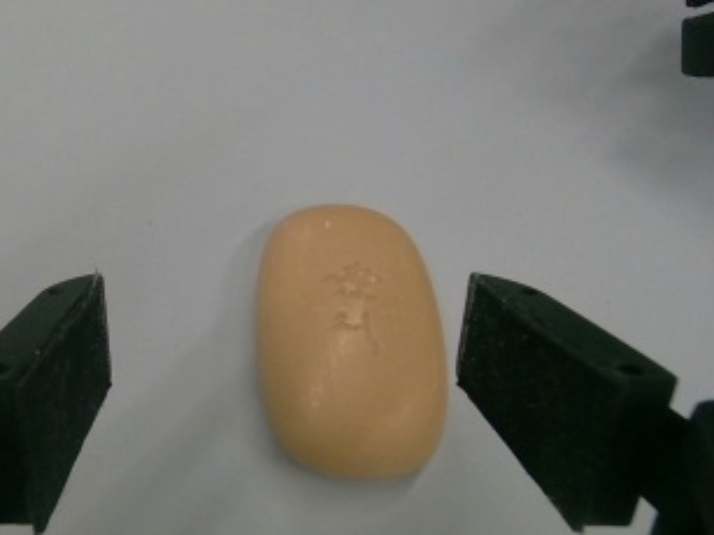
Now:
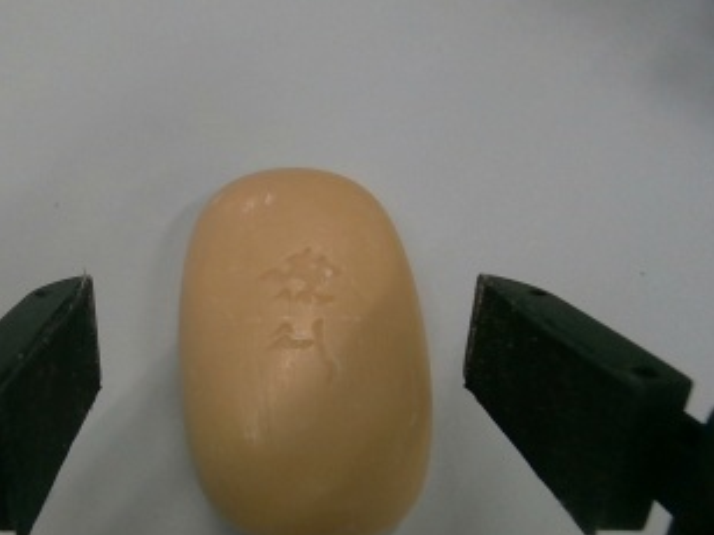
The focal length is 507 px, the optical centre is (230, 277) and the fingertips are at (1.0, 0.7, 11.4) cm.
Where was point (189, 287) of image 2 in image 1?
[265, 285]
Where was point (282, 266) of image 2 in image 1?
[339, 272]
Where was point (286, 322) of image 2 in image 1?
[342, 312]
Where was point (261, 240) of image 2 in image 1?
[322, 254]
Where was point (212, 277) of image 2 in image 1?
[285, 278]
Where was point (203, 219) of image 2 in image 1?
[274, 237]
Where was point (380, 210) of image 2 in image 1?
[409, 238]
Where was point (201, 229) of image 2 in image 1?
[274, 243]
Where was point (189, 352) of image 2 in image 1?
[266, 330]
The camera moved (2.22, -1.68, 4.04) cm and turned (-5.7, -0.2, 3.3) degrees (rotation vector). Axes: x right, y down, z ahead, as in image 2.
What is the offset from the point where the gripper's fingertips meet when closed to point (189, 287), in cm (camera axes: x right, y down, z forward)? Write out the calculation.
In image 1: (265, 285)
Lens distortion: small
With the camera's turn undone = (265, 285) rotated by (5.7, 0.2, -3.3) degrees = (266, 232)
Shift in x = 266 - 189 = 77 px
Pixels from centre = 266 - 230 = 36 px
Depth = (focal length × move right - pixels from centre × move ahead) / shift = (507 × 2.22 - 36 × 4.04) / 77 = (1125.54 - 145.44) / 77 = 980.1 / 77 = 12.7 cm
Right of the camera = (x - centre x) × depth / focal length = (189 - 230) × 12.7 / 507 = -1.0 cm
Down from the camera = (y - centre y) × depth / focal length = (287 - 277) × 12.7 / 507 = 0.3 cm
From the fingertips = (right, down, depth) - fingertips = (-1.0, 0.3, 12.7) - (1.0, 0.7, 11.4) = (-2.0, -0.4, 1.3) cm
Is that point where the fingertips would close? no
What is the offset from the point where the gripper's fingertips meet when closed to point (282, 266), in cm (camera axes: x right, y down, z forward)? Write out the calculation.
In image 1: (339, 272)
Lens distortion: small
With the camera's turn undone = (339, 272) rotated by (5.7, 0.2, -3.3) degrees = (340, 215)
Shift in x = 340 - 282 = 58 px
Pixels from centre = 340 - 230 = 110 px
Depth = (focal length × move right - pixels from centre × move ahead) / shift = (507 × 2.22 - 110 × 4.04) / 58 = (1125.54 - 444.4) / 58 = 681.14 / 58 = 11.7 cm
Right of the camera = (x - centre x) × depth / focal length = (282 - 230) × 11.7 / 507 = 1.2 cm
Down from the camera = (y - centre y) × depth / focal length = (266 - 277) × 11.7 / 507 = -0.3 cm
From the fingertips = (right, down, depth) - fingertips = (1.2, -0.3, 11.7) - (1.0, 0.7, 11.4) = (0.2, -1.0, 0.3) cm
Is that point where the fingertips would close? maybe
